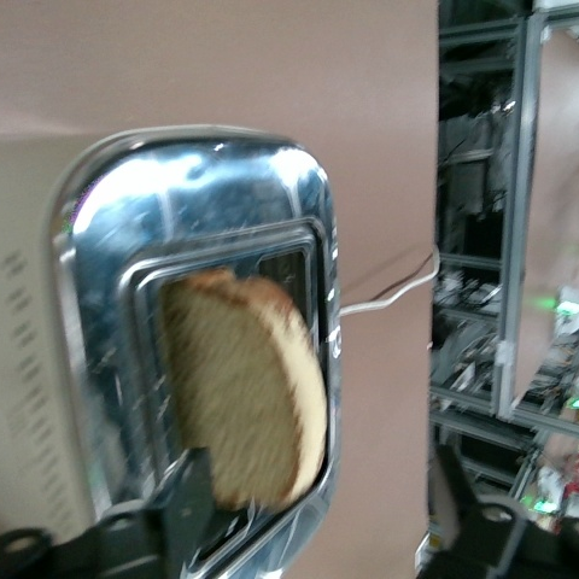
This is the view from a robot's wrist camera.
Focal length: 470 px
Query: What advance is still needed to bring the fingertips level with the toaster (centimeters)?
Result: 2.8
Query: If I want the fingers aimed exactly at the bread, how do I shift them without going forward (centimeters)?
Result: left: 3.4 / up: 1.2
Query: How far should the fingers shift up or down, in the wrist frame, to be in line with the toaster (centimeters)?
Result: up: 9.5
